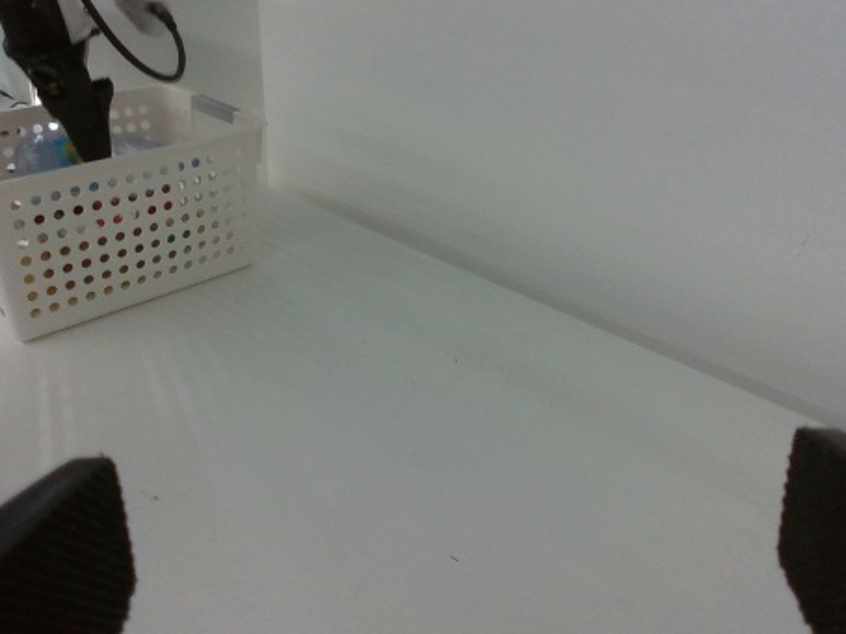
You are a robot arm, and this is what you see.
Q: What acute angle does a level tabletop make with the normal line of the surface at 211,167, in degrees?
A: 3 degrees
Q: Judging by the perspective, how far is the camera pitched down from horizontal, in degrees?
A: 29 degrees
